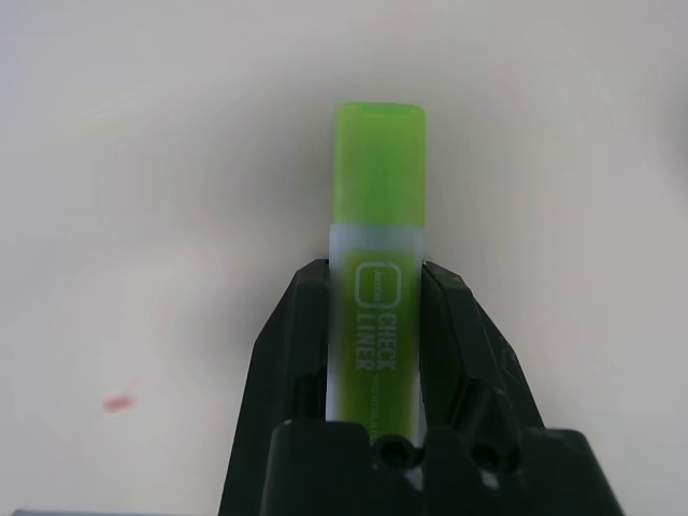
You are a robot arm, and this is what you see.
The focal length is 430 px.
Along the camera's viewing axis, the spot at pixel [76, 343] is 4.9 inches out.
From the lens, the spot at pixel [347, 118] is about 4.2 inches away.
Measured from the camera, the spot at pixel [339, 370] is 4.2 inches away.
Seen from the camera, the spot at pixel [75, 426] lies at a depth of 5.0 inches.
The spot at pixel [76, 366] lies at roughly 4.9 inches from the camera.
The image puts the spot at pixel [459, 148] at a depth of 4.8 inches.
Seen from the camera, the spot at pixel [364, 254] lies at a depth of 4.1 inches.
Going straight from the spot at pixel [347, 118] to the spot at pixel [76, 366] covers 4.2 inches.
